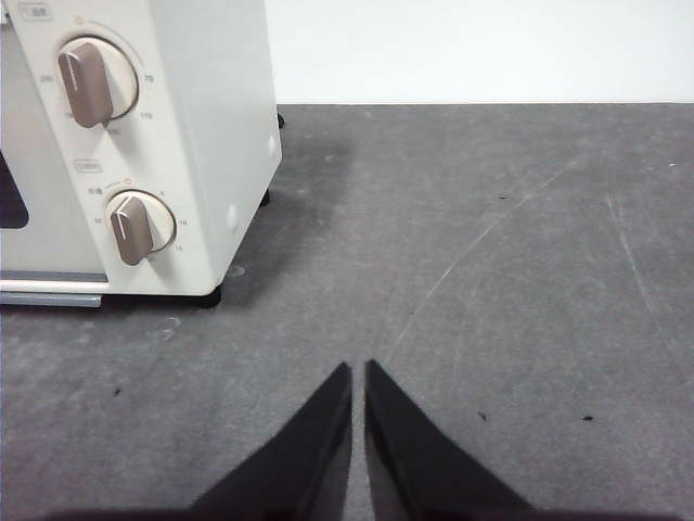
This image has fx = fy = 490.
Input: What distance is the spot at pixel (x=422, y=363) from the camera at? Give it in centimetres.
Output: about 28.2 cm
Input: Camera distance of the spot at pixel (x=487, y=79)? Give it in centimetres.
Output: about 66.7 cm
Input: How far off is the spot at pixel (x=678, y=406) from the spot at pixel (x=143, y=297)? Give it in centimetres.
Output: about 32.7 cm
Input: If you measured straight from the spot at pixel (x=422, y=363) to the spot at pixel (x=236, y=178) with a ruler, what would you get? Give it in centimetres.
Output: about 16.8 cm
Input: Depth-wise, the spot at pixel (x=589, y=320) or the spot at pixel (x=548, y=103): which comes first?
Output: the spot at pixel (x=589, y=320)
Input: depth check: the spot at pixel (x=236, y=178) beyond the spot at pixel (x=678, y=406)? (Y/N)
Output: Y
